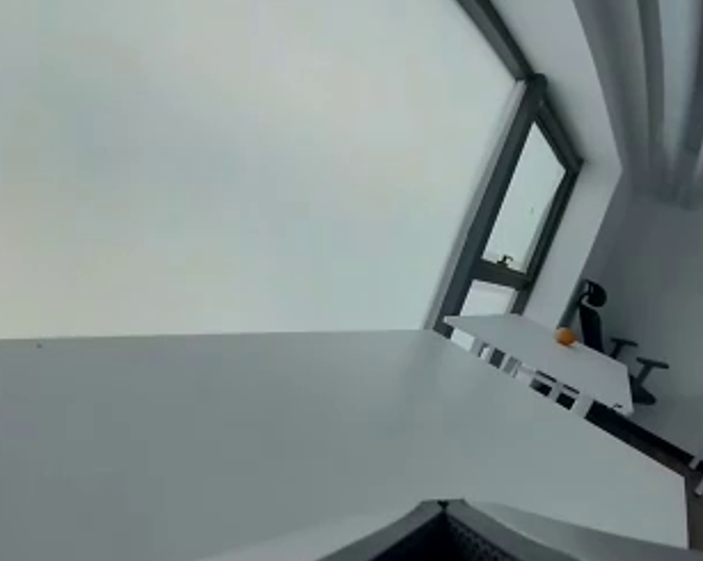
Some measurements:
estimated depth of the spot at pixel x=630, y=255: 2.25m
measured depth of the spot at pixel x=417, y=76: 0.99m
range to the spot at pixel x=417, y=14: 0.89m
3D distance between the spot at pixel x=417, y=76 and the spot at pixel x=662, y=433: 3.02m
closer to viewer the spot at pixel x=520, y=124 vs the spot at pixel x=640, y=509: the spot at pixel x=640, y=509
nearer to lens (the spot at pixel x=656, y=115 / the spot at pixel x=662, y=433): the spot at pixel x=656, y=115
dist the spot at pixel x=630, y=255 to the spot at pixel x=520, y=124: 1.90m
